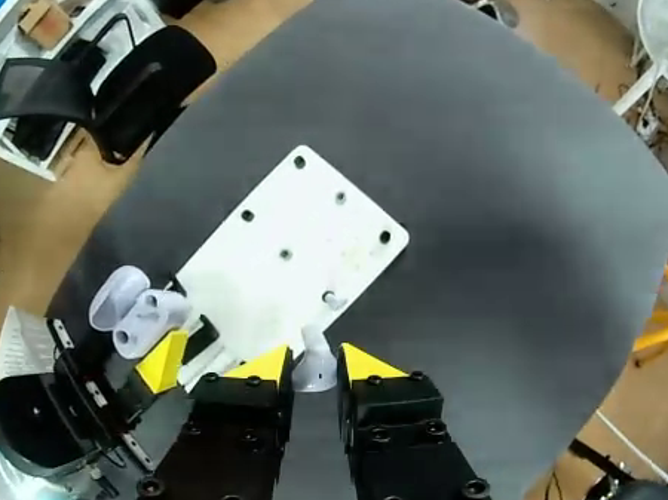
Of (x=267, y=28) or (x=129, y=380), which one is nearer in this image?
(x=129, y=380)

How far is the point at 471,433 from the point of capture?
0.28 meters

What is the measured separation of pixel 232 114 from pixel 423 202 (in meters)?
0.26

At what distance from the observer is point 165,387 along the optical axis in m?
0.16

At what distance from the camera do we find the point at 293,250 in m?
0.32

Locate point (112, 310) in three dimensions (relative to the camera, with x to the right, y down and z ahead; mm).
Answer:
(-124, 36, 143)

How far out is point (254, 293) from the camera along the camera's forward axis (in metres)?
0.32

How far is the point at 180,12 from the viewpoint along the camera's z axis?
1.40 metres

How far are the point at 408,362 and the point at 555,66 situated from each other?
18.33 inches

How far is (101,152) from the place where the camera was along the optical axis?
785 mm

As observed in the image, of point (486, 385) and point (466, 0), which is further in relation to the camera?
point (466, 0)

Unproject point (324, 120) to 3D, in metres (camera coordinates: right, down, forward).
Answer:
(-0.011, -0.150, 0.346)

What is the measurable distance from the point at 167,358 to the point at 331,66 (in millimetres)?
375

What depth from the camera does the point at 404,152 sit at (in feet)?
1.08

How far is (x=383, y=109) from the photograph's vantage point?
13.35 inches

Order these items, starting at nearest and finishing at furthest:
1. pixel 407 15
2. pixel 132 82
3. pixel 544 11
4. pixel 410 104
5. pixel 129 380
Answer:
1. pixel 129 380
2. pixel 410 104
3. pixel 407 15
4. pixel 132 82
5. pixel 544 11

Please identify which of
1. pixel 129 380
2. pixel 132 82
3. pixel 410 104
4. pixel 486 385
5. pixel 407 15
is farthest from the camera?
pixel 132 82

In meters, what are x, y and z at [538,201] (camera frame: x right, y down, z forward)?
(0.233, -0.053, 0.301)

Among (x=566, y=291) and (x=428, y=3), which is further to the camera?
(x=428, y=3)

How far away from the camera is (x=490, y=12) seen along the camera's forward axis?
1147mm

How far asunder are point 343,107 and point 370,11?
196 mm

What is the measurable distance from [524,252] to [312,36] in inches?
15.54

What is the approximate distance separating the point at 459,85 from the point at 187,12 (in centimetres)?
204.2
